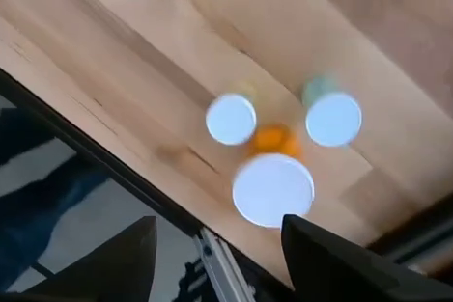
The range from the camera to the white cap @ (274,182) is 17.3cm.
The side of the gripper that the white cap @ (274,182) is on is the right.
